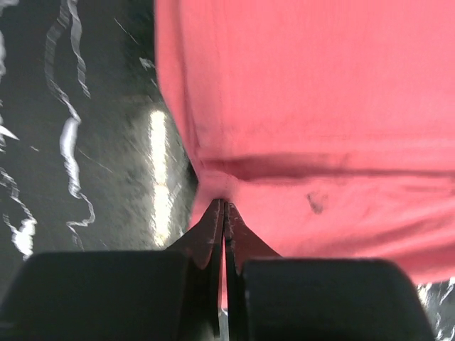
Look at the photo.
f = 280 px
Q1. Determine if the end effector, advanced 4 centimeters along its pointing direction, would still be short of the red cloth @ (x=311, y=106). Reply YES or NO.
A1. YES.

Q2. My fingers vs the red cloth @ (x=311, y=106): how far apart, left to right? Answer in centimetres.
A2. 5.0 right

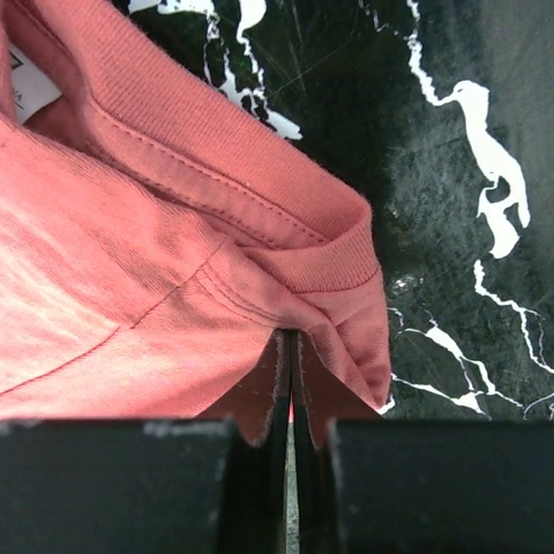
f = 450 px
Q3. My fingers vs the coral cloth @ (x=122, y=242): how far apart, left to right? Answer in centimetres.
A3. 4.5 left

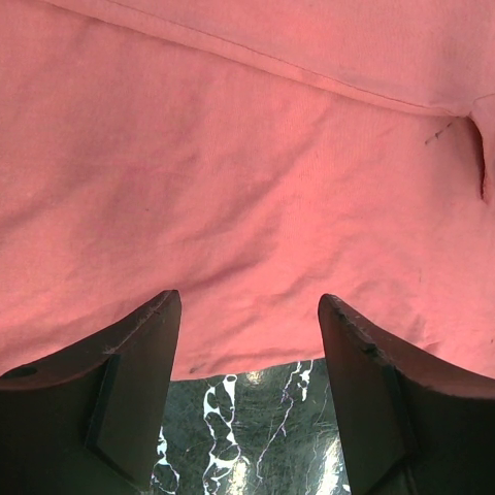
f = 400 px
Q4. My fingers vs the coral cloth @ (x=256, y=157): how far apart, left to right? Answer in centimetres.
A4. 0.2 right

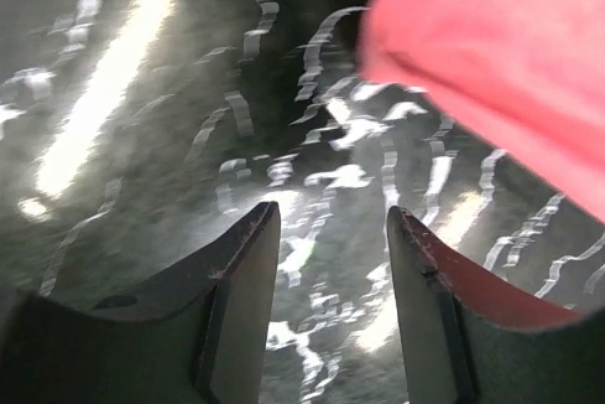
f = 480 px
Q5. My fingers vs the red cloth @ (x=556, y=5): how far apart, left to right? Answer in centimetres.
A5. 8.4 right

